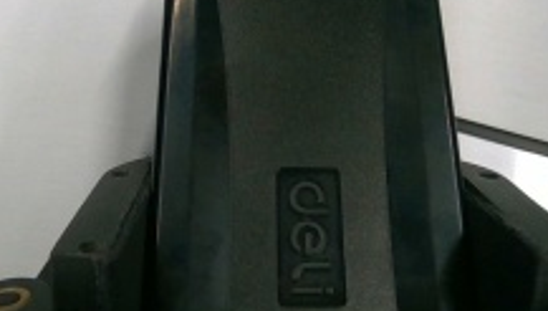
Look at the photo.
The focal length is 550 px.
Please tell me the depth of the point at (x=6, y=259) as seen from the camera. Use meters. Digits only.
0.116
checking depth order, the point at (x=344, y=201) or the point at (x=114, y=145) nearer the camera?
point at (x=344, y=201)
How far is the point at (x=460, y=67) from where the picture was taken, in meters? Digits only.
0.132
When you look at this photo, can you tell me which of the two, the point at (x=311, y=236) or the point at (x=84, y=183), is positioned farther away from the camera that took it?
point at (x=84, y=183)
Please determine how far apart the point at (x=84, y=183) and the point at (x=6, y=259) are. Use meters. Digits only.
0.023
Checking: how far is the point at (x=268, y=198) from my camera right now, in meters? Digits only.
0.078
